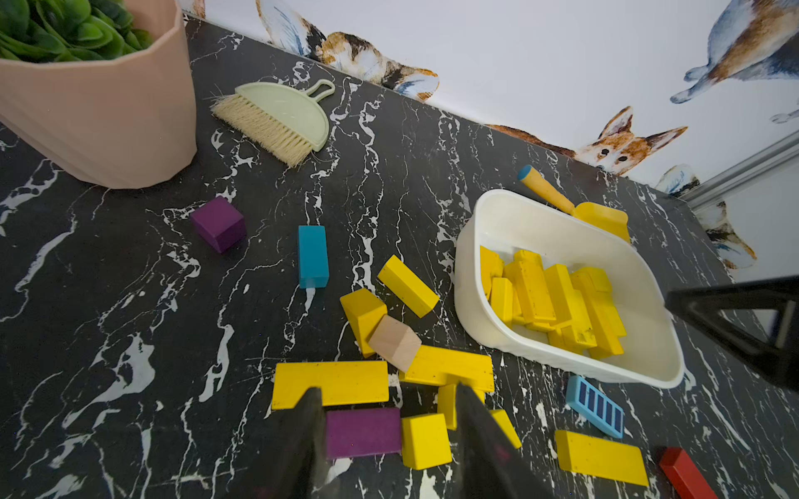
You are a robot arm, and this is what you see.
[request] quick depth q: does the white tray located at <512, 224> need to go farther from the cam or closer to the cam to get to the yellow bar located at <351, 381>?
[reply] closer
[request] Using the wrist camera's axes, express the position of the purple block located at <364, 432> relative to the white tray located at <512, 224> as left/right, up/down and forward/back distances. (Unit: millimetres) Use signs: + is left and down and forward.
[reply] 169, 156, -132
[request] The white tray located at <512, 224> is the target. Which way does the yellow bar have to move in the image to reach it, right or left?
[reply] right
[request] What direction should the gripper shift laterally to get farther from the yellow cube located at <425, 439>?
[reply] left
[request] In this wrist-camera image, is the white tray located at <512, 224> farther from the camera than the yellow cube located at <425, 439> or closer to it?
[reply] farther
